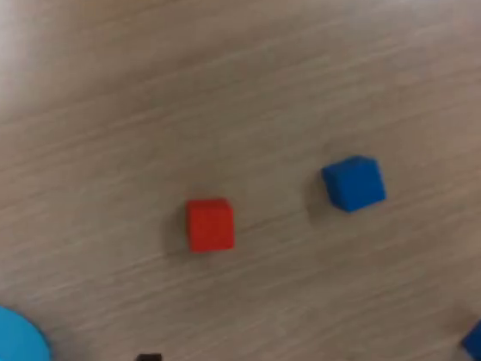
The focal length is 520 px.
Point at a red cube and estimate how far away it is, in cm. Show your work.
Position in the image: (210, 225)
Edge pixels: (186, 226), (234, 223)
Size in the image = sqrt((234 - 186)^2 + (226 - 223)^2) = 48 px
Actual size: about 2.8 cm
Distance from the camera = focal length * actual size / size in the image = 520 * 2.8 / 48 = 30.3 cm
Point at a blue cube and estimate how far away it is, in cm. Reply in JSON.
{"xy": [354, 183], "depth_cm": 31.3}
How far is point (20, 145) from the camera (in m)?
0.306
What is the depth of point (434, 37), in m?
0.333
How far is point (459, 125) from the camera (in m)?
0.344
